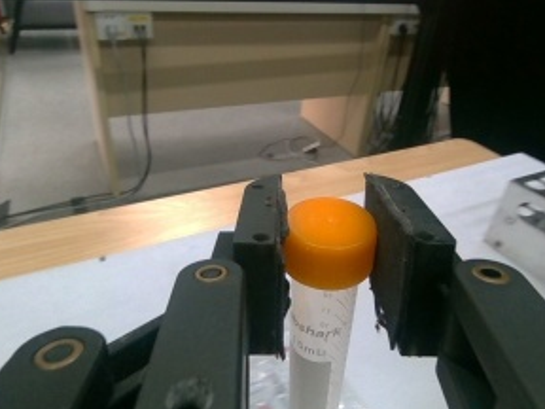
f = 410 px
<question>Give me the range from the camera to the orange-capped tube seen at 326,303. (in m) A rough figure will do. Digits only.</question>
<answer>0.10</answer>
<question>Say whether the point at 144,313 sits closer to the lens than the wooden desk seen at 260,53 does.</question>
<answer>Yes</answer>
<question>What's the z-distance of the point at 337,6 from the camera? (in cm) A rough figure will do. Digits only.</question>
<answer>155</answer>
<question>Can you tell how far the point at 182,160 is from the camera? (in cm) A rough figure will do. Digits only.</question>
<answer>192</answer>
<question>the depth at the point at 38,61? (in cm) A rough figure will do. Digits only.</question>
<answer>299</answer>
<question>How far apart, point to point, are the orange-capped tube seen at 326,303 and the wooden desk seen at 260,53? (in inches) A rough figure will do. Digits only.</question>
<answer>61</answer>
